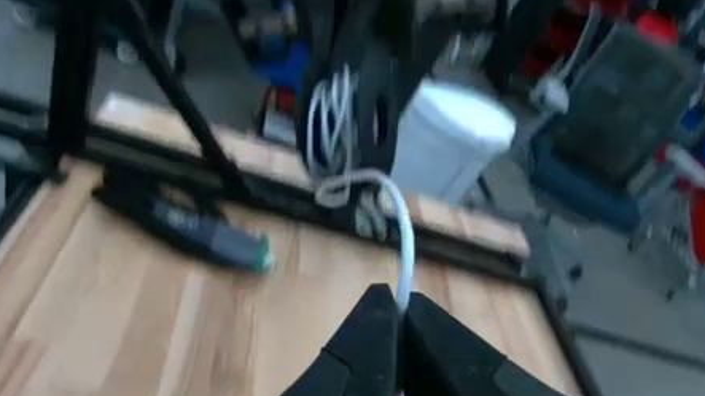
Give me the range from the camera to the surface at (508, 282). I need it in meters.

~0.827 meters

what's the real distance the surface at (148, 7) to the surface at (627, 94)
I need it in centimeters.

~219.9 centimeters

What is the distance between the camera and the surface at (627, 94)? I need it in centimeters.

~225.3 centimeters

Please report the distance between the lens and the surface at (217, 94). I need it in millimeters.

~2475 millimeters

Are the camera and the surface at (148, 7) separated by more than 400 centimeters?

no

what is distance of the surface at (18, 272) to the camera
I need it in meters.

~0.490 meters

